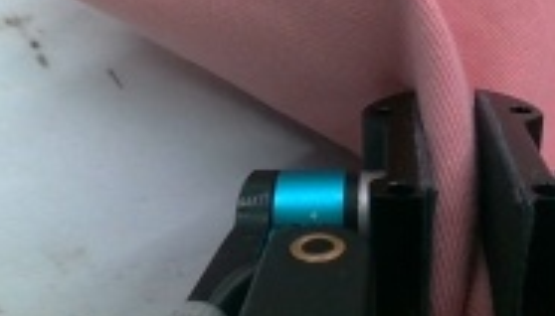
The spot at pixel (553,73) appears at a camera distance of 14.8 cm.
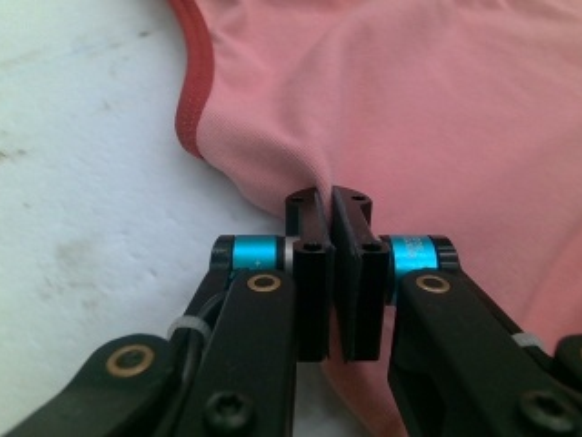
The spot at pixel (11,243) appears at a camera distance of 11.7 cm.
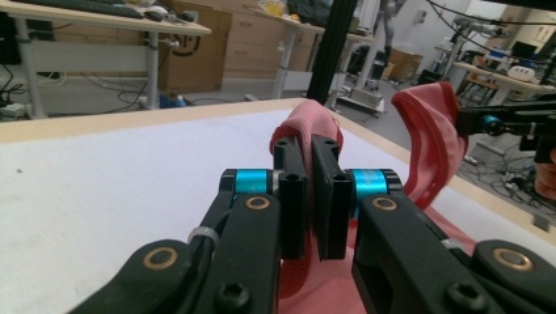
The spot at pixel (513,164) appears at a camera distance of 262.7 cm.
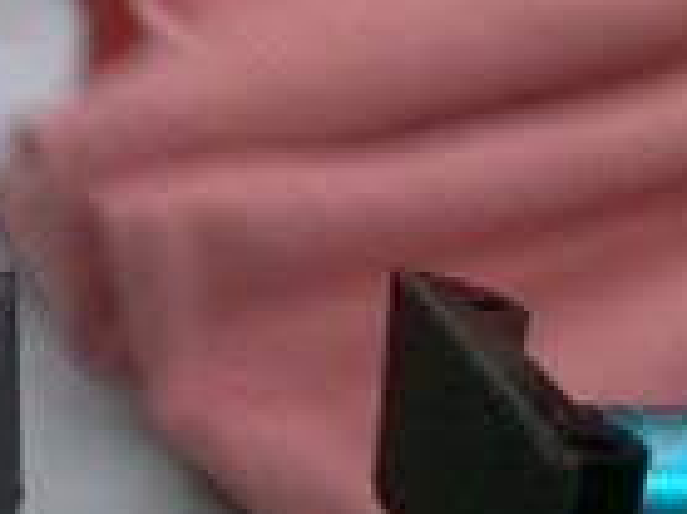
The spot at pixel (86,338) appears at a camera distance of 12.7 cm.
